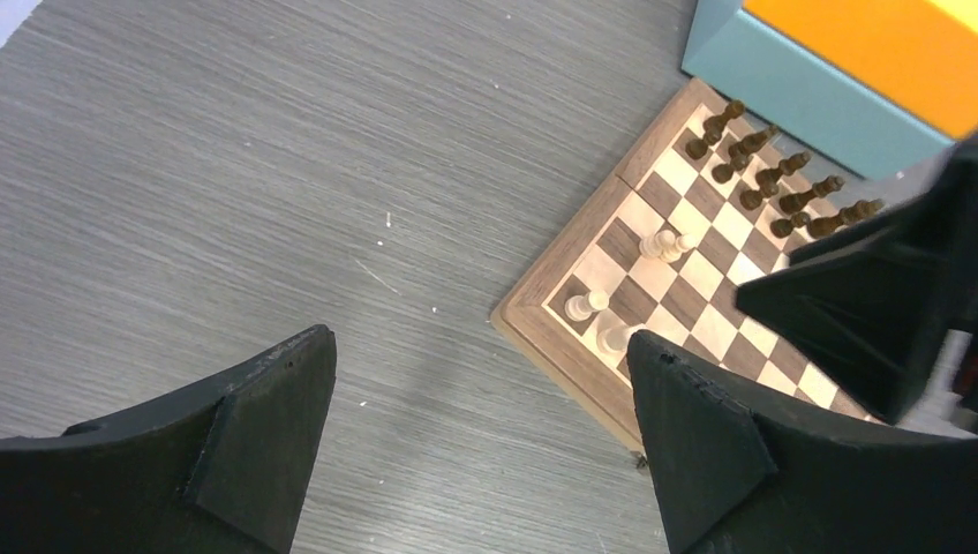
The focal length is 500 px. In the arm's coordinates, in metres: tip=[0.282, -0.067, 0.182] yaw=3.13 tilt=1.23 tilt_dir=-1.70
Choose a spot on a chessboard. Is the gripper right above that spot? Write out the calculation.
Chessboard: pixel (660, 193)
Spot straight below the gripper: (396, 399)
Error right in the image ≈ 0.183 m
Error up in the image ≈ 0.155 m
Image right, in the arm's axes = (cos(yaw), sin(yaw)) = (cos(3.13), sin(3.13)) = (-1.000, 0.012)
Image up, in the arm's axes = (-sin(yaw), cos(yaw)) = (-0.012, -1.000)
Move = error right × image right + error up × image up = 0.183 × (-1.000, 0.012) + 0.155 × (-0.012, -1.000) = (-0.185, -0.153) m
Goal = tip + move = (0.282, -0.067) + (-0.185, -0.153) = (0.097, -0.220) m
Length of the move = √((-0.185)² + (-0.153)²) = 0.240 m
Lined up (within 0.02 m)? 0.240 ≥ 0.02, so no
